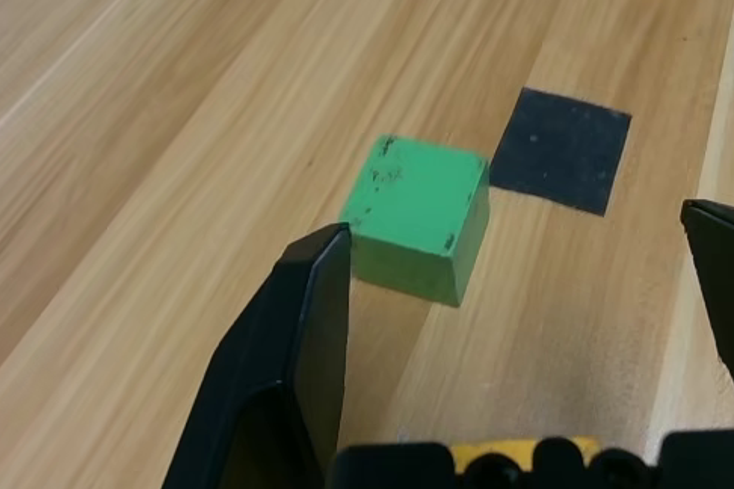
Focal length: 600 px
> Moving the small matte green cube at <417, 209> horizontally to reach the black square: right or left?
right
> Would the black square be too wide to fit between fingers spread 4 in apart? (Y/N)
N
